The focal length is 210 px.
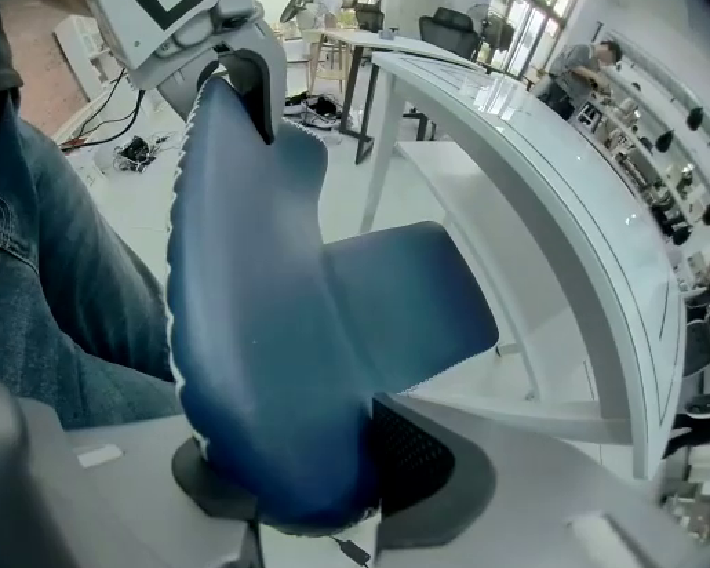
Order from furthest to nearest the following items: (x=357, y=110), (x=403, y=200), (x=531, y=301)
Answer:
(x=357, y=110) → (x=403, y=200) → (x=531, y=301)

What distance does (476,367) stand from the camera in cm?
84.6

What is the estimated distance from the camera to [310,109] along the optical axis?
1366 mm

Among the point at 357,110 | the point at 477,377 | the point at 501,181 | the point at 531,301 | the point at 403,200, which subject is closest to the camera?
the point at 501,181

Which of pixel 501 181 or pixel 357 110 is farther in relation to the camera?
pixel 357 110

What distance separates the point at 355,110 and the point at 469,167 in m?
1.730

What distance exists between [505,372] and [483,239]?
82.9cm

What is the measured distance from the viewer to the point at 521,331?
31.7 centimetres

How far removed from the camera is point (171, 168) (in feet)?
3.954

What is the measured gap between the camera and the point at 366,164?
1.327 meters

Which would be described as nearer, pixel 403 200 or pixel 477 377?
pixel 477 377

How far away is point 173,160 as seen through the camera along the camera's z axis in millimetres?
1246

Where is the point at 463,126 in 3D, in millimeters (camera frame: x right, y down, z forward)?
(150, -213, 229)

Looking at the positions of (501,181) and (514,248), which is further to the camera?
(514,248)

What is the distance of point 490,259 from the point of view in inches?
14.56

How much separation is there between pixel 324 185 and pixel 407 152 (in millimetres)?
839

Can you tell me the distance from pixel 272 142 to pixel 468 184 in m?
0.460

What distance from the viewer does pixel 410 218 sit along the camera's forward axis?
1.146 m

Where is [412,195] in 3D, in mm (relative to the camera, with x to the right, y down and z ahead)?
(363, -551, 1231)

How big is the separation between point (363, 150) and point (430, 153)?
96.6 cm

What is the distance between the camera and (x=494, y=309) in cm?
97.3

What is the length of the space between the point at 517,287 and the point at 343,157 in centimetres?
137.9

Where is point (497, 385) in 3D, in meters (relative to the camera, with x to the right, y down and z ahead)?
(0.669, 0.461, 0.816)
